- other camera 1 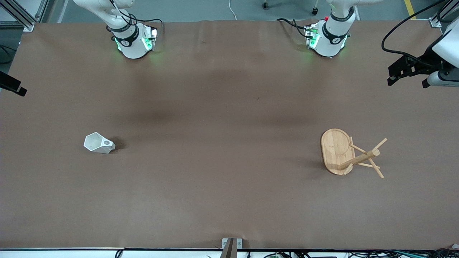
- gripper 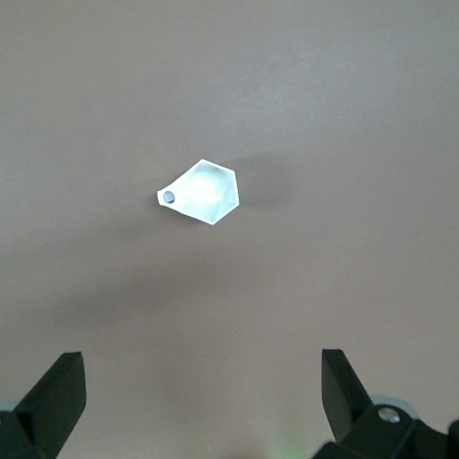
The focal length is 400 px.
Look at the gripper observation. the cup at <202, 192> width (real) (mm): 101
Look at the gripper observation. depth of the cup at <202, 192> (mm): 614
